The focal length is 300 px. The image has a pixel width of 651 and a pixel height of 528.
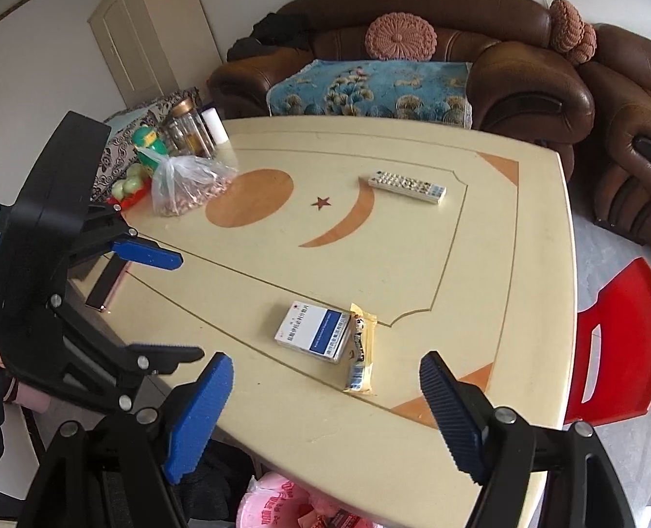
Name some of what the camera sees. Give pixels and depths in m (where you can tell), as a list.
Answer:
- yellow candy wrapper [362, 349]: 0.321 m
- cream table [499, 252]: 0.396 m
- white remote control [407, 186]: 0.499 m
- red plastic chair [621, 339]
- brown sofa [523, 72]: 0.676 m

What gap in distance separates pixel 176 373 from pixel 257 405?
0.471 ft

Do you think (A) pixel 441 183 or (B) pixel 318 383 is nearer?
(B) pixel 318 383

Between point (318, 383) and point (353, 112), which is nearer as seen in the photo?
point (318, 383)

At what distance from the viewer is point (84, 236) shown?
0.151 metres

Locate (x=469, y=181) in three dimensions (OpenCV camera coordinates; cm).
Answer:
(27.3, -16.0, 50.7)

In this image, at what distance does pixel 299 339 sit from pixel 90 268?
65.0 cm

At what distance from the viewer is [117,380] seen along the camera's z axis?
0.394ft

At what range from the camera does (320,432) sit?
0.298 m

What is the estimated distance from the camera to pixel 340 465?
0.269m

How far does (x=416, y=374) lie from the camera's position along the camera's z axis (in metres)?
0.318

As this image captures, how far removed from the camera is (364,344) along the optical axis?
0.324m

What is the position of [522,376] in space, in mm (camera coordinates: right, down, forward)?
(235, 131, 280)

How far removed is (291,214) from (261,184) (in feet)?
0.479

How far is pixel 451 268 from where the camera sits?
0.398 m

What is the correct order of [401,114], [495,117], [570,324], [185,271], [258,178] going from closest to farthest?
[570,324]
[185,271]
[258,178]
[495,117]
[401,114]

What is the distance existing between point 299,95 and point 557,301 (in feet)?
4.242

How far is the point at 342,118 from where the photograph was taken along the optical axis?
0.778 meters
